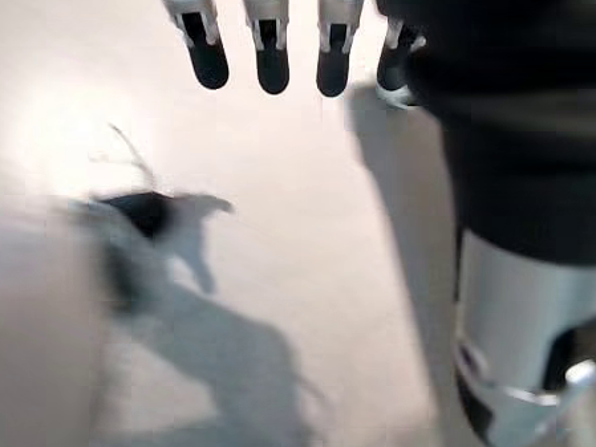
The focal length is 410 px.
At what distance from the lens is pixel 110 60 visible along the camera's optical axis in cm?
54.5

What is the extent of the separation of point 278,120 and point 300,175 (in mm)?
83

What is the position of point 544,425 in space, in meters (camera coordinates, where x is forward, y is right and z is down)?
(0.085, 0.051, 0.042)

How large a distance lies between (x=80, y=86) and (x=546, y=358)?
1.971 feet

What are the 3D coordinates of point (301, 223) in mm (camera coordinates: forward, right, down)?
(567, 6, 0)

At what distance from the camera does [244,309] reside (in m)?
0.546

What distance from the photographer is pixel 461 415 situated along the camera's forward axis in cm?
58.7

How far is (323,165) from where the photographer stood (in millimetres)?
577

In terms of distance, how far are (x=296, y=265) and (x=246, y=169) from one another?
0.484 feet

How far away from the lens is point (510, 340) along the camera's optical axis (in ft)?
0.233

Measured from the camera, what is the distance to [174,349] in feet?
1.733

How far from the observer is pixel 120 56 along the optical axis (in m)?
0.547

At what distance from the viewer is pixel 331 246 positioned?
0.565 m

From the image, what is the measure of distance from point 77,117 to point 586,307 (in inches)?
23.30

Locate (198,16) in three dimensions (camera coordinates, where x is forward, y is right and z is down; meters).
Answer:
(0.139, -0.033, -0.069)

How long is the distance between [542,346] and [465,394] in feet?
0.100

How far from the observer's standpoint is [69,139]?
533 mm

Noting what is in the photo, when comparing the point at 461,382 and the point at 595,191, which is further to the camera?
the point at 461,382

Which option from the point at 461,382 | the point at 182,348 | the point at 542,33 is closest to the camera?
the point at 542,33

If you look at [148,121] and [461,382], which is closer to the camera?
[461,382]

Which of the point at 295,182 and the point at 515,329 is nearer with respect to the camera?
the point at 515,329

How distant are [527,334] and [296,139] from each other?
524 millimetres

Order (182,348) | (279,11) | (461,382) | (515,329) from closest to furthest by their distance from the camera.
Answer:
(515,329)
(461,382)
(279,11)
(182,348)
